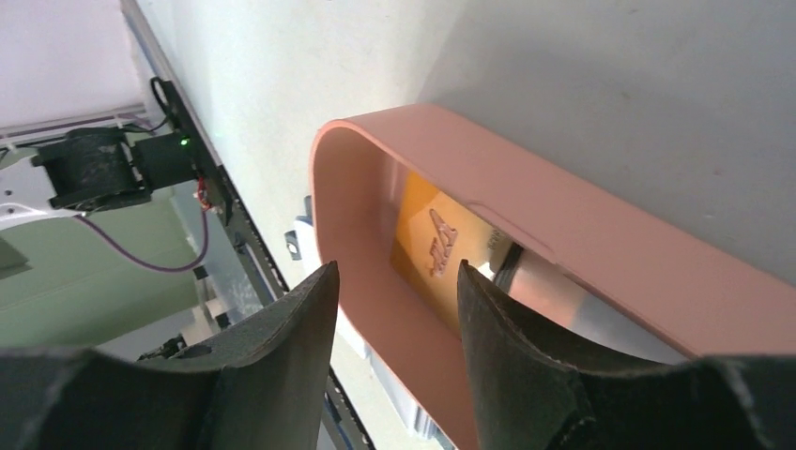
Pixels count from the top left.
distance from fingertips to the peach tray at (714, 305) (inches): 3.7
